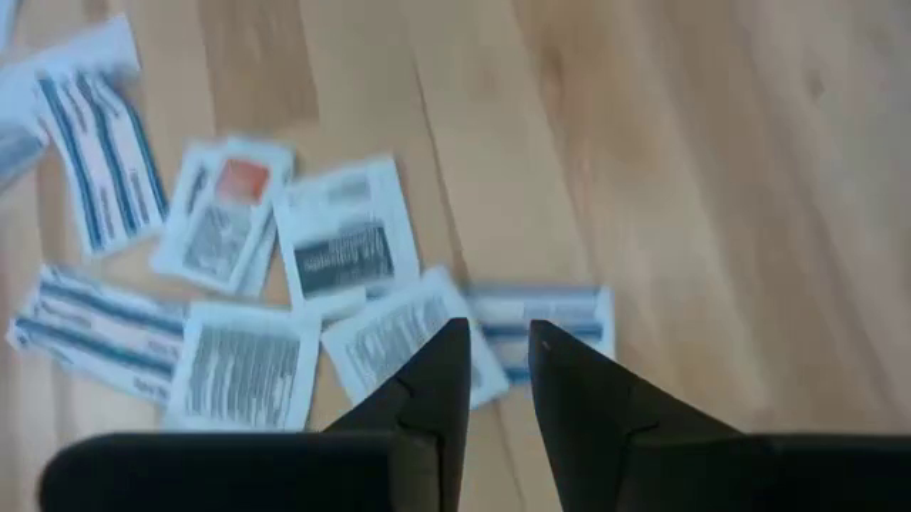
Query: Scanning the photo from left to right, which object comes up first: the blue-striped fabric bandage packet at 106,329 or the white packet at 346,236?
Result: The blue-striped fabric bandage packet
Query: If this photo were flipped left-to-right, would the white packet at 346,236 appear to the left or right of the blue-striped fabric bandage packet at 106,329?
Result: Left
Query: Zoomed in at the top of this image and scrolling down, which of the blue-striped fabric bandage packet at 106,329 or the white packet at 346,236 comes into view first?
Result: The white packet
